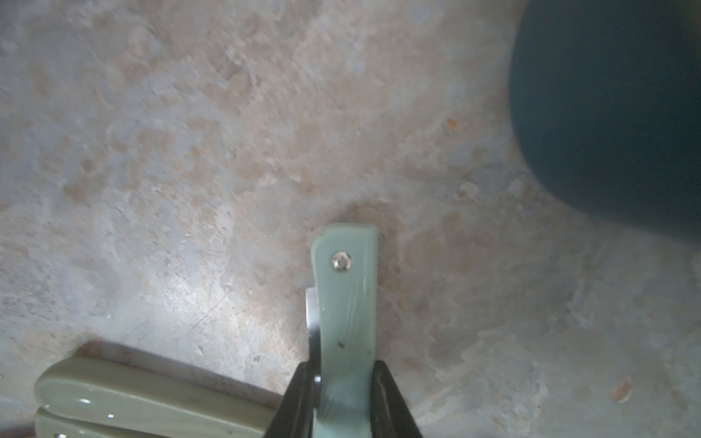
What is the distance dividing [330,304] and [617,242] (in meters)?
0.10

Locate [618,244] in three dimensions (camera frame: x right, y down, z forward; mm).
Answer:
(99, 5, 87)

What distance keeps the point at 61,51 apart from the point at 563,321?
196 millimetres

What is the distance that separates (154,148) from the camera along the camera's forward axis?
3.33 inches

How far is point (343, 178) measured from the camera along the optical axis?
0.279 feet

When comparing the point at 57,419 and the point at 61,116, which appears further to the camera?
the point at 57,419

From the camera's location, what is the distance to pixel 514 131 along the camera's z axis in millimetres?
79

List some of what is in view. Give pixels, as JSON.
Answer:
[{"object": "blue bin", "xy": [607, 114]}]

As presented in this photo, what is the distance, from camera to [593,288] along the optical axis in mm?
91

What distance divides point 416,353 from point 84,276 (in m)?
0.13

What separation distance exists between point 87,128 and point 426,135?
0.12 metres

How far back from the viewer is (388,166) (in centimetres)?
8.4

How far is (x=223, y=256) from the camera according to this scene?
0.09 metres

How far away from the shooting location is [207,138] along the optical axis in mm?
83

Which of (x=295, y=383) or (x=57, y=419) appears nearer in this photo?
(x=295, y=383)

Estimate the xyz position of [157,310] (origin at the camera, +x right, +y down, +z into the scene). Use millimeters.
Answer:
(-73, 30, 97)

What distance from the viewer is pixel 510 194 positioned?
0.09 metres
